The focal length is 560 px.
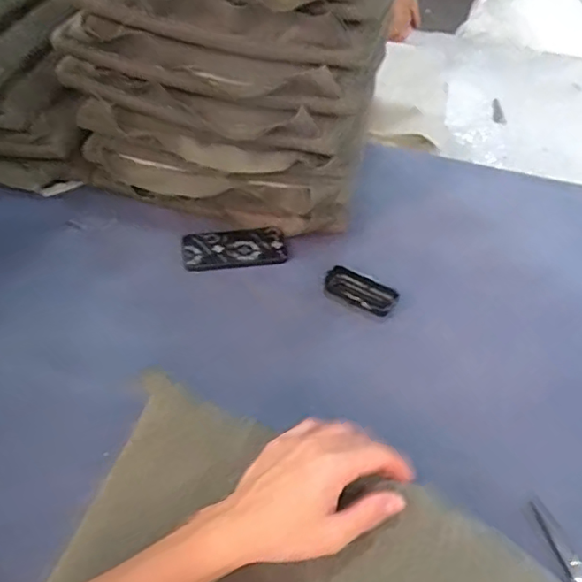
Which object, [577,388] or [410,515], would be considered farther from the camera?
[577,388]

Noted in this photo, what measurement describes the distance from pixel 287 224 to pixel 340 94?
0.225m

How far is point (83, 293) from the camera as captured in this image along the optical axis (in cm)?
75.3

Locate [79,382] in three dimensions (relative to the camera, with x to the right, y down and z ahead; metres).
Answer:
(-0.258, 0.111, 0.675)

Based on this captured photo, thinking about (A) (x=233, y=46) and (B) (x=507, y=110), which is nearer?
(A) (x=233, y=46)

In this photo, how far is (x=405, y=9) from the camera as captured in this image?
189.4cm

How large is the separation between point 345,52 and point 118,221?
44.3 centimetres

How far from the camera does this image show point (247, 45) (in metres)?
0.724

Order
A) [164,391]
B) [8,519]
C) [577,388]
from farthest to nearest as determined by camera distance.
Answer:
1. [577,388]
2. [8,519]
3. [164,391]

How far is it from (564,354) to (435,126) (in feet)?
2.223

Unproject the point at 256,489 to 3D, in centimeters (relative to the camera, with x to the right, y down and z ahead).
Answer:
(-2.7, 15.3, 42.9)

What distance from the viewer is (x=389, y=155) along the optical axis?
3.539 feet

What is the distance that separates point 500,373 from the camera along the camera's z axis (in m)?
0.713

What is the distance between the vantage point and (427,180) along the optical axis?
101.9cm

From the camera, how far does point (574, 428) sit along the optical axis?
2.206 feet

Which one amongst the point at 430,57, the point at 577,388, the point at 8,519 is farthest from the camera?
the point at 430,57

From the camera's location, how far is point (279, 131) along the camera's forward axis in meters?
0.737

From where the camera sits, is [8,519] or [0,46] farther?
[0,46]

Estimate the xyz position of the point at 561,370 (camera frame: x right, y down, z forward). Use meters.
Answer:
(0.349, 0.102, 0.717)

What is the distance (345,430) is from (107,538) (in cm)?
22.2

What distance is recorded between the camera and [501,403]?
27.14 inches

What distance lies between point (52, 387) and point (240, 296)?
0.884ft

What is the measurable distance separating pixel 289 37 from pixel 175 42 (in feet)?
0.515
